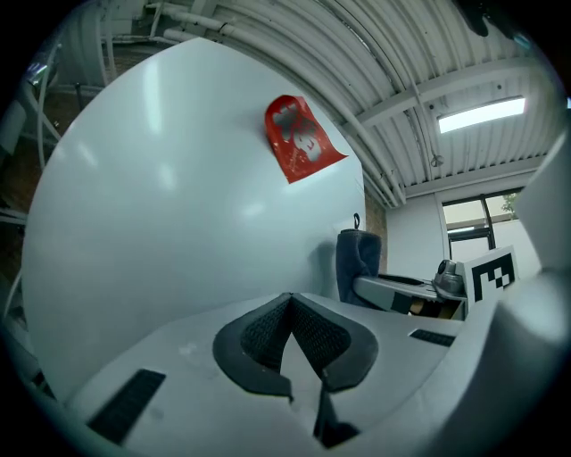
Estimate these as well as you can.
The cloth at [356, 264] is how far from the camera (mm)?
Around 155 mm.
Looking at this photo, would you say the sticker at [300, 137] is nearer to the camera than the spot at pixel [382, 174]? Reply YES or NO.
YES.
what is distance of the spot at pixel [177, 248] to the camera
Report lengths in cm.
Around 8.5 cm.
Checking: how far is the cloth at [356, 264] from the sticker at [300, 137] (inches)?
Around 7.4 in.
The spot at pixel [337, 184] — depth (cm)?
Around 23.8 cm.
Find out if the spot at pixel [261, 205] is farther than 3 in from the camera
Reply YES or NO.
YES.
